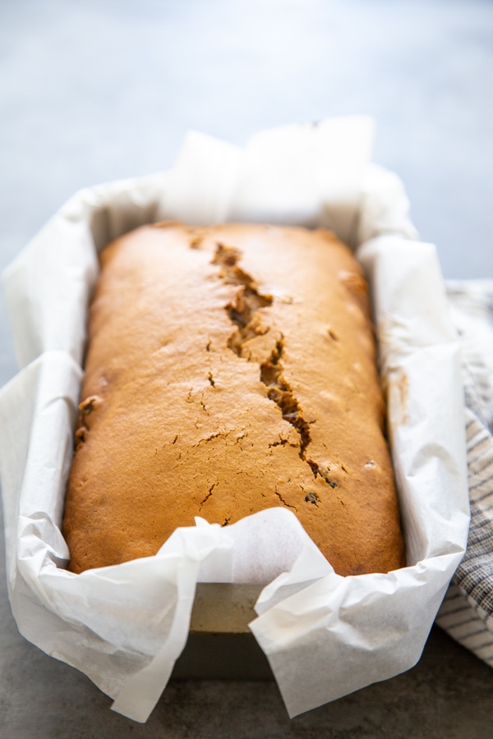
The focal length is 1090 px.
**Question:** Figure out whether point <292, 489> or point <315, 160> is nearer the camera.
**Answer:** point <292, 489>

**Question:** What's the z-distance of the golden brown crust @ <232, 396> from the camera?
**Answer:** roughly 38.6 cm

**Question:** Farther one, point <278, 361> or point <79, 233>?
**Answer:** point <79, 233>

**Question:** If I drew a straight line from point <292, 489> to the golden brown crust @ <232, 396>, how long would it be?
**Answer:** roughly 4.2 cm

